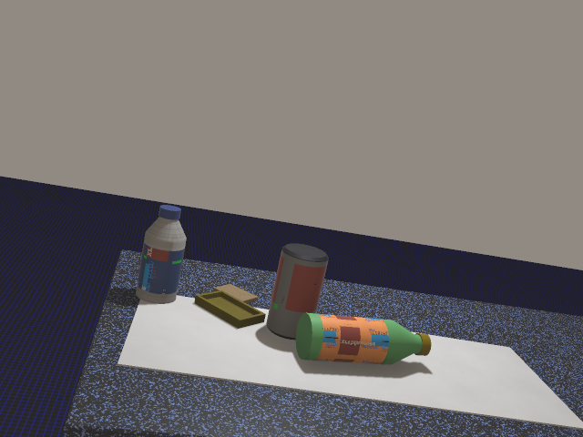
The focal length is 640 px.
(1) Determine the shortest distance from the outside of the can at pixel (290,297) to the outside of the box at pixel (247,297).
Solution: 6.5 centimeters.
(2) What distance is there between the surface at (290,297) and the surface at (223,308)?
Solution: 11.9 centimeters.
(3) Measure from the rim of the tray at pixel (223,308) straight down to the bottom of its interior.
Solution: 0.8 centimeters.
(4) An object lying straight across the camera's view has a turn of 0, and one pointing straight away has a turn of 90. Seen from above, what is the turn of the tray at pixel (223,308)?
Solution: 41 deg.
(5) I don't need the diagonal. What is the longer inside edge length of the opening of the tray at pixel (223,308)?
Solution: 8.4 centimeters.
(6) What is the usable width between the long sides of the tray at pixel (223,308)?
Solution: 4.4 centimeters.
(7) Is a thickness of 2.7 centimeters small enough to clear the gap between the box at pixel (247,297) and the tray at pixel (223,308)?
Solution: No.
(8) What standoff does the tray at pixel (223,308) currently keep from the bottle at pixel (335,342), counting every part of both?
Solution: 7.5 centimeters.
